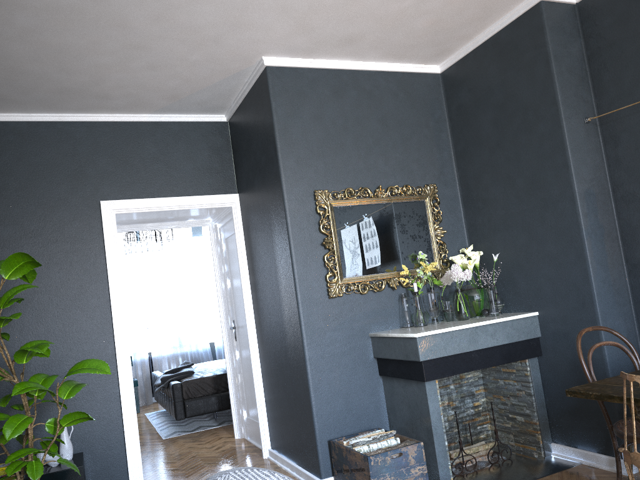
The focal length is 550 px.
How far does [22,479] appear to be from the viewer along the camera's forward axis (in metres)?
3.11

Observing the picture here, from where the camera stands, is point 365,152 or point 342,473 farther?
point 365,152

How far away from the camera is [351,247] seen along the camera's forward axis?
3.98m

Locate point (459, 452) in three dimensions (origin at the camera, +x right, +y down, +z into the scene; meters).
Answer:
(0.92, 1.34, 3.64)

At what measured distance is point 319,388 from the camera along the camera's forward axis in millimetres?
3758

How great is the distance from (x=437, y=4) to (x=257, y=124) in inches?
60.2

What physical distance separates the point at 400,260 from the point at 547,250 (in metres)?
1.02

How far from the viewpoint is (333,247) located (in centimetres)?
390

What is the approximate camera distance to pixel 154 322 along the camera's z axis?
29.0 ft

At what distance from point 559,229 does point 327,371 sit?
1794 millimetres

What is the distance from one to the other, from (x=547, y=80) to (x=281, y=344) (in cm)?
258

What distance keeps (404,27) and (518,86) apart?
0.87 metres

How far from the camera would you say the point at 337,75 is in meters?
4.15

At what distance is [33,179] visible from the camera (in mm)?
4286

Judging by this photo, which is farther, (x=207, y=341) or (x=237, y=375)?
(x=207, y=341)

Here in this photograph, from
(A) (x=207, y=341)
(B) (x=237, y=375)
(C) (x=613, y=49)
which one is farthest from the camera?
(A) (x=207, y=341)

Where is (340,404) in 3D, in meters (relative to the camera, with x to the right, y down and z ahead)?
(0.14, 1.06, 3.80)

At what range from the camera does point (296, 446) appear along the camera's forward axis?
4081mm

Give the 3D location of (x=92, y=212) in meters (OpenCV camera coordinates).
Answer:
(-1.81, -0.29, 4.42)

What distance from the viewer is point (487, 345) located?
142 inches

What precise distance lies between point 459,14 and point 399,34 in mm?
414

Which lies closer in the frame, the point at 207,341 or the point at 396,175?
the point at 396,175

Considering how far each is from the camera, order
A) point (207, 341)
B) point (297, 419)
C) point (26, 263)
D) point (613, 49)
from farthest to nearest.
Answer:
point (207, 341)
point (297, 419)
point (613, 49)
point (26, 263)
